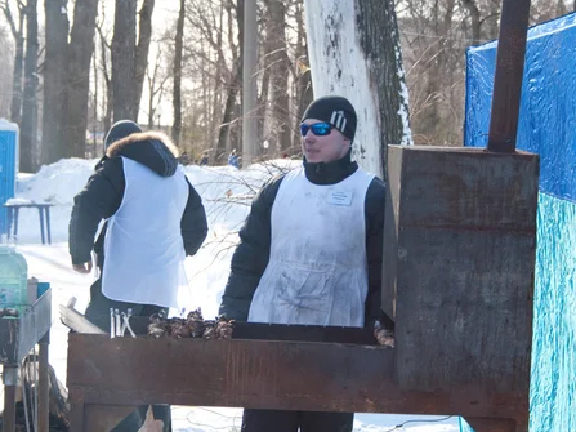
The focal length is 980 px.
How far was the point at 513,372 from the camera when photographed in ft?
10.4

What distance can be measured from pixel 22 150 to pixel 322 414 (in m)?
31.0

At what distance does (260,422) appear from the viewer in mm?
3718

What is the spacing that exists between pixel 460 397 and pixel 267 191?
117cm

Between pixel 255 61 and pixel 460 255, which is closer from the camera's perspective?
pixel 460 255

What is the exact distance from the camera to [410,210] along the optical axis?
10.3 feet

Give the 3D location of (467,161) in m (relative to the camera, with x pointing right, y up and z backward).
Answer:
(0.57, 0.17, -3.13)

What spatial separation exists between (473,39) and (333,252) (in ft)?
87.0

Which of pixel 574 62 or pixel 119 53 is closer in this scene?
pixel 574 62

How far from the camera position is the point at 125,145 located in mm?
5060

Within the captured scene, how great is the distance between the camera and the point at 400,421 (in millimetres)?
6128

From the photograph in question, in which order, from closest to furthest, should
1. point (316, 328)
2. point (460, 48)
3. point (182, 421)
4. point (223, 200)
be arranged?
1. point (316, 328)
2. point (182, 421)
3. point (223, 200)
4. point (460, 48)

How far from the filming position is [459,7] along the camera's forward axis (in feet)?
102

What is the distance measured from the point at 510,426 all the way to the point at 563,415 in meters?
0.81

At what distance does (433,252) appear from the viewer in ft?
10.3

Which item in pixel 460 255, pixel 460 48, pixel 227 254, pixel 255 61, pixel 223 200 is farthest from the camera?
pixel 460 48

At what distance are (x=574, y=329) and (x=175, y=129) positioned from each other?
2833cm

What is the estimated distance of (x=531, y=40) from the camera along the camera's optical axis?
4.28 meters

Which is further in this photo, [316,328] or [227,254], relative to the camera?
[227,254]

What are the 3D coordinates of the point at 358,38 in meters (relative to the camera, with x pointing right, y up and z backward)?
(0.50, 1.26, -6.95)

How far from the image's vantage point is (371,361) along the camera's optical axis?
315 centimetres

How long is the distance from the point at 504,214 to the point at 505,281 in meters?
0.22

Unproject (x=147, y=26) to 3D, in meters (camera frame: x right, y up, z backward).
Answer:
(-3.70, 4.99, -25.78)
